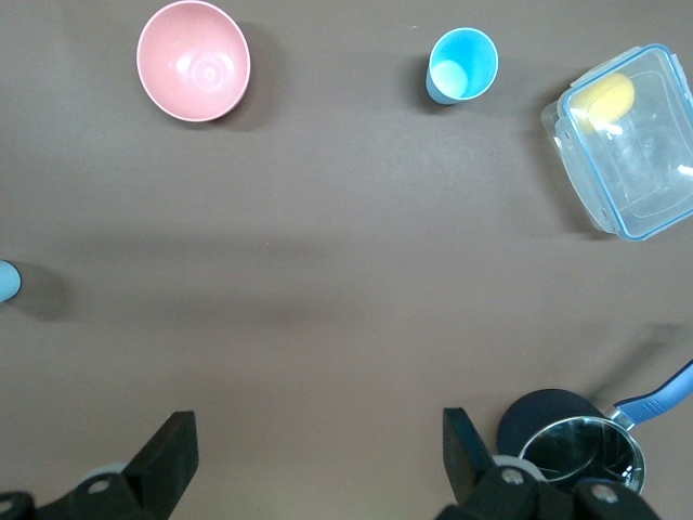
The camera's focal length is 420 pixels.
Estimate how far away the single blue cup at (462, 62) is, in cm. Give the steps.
Physical size ≈ 9.2 cm
Endpoints: (462, 28), (462, 101)
Apparent size = 101 − 28 = 73 px
Depth = focal length × physical size ÷ apparent size = 420 × 9.2 ÷ 73 = 52.9 cm
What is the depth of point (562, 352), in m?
0.60
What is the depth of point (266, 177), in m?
0.56
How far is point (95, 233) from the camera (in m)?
0.58
